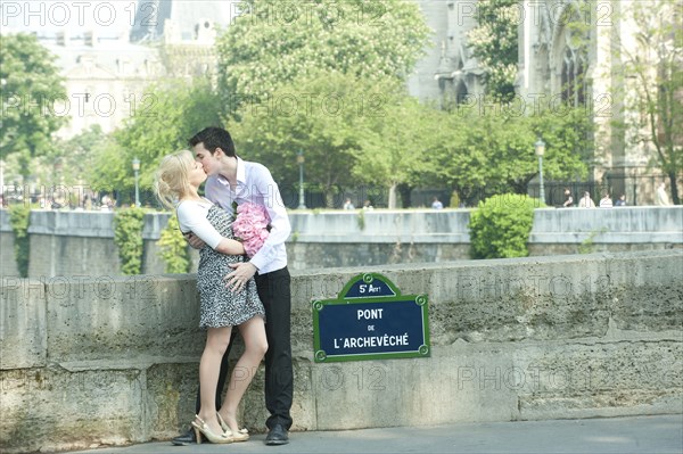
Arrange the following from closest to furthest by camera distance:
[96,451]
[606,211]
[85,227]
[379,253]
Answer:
1. [96,451]
2. [606,211]
3. [379,253]
4. [85,227]

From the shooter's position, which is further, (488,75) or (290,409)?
(488,75)

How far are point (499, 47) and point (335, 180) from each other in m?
10.3

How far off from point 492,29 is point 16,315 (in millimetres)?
54299

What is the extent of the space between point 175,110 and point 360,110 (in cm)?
1415

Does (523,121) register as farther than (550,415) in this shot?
Yes

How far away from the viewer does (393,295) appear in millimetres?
8266

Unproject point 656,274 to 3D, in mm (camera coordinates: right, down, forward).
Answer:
(1682, 255, 8531)

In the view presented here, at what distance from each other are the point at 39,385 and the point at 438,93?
65.5 metres

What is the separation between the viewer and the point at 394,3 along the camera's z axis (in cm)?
6391

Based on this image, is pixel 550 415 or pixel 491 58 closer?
pixel 550 415

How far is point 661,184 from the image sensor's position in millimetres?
43250

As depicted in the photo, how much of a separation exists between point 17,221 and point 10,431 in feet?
193

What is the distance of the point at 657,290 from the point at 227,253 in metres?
2.41

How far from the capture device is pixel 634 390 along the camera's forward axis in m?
8.45

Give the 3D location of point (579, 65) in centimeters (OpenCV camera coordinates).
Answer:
(753, -511, 5044)

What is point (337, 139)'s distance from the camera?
52.3m

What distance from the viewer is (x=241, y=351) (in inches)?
320

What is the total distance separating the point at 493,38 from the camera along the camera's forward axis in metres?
61.4

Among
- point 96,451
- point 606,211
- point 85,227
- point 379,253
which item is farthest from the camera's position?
point 85,227

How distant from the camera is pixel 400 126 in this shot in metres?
52.8

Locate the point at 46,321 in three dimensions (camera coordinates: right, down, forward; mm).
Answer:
(-1454, 465, 7855)

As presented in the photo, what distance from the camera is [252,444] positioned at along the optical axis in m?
7.75
